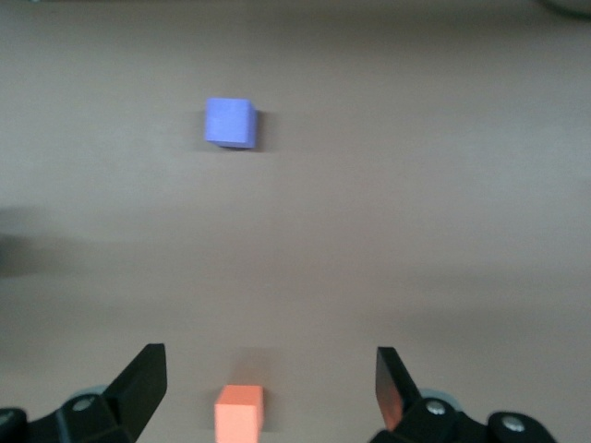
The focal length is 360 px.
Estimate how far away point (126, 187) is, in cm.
57.7
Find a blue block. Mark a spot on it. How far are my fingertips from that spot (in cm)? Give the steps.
Where the fingertips would meet: pixel (274, 353), depth ≈ 16.4 cm
Blue block: pixel (231, 117), depth ≈ 50.0 cm
Ahead = object depth − fingertip depth = 50.0 − 16.4 = 33.6 cm
Right of the fingertips ≈ -8.2 cm
Down from the fingertips ≈ -20.7 cm
Straight-line distance = √(ahead² + right² + down²) = √(33.6² + (-8.2)² + (-20.7)²) = 40.3 cm
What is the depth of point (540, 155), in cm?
54.0
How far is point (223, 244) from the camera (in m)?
0.576
